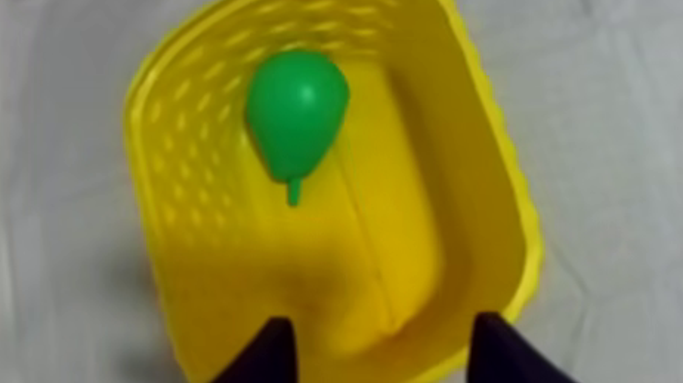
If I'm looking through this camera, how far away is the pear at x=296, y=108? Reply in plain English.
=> The camera is separated from the pear at x=296, y=108 by 0.358 m.
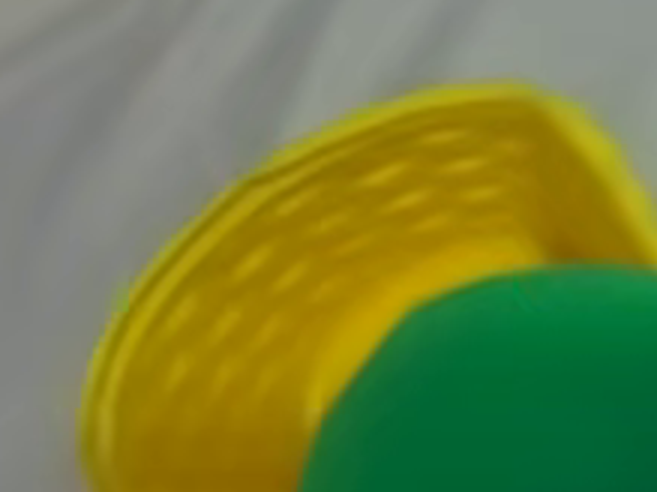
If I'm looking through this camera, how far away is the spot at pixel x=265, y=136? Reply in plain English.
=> The camera is separated from the spot at pixel x=265, y=136 by 0.497 m.
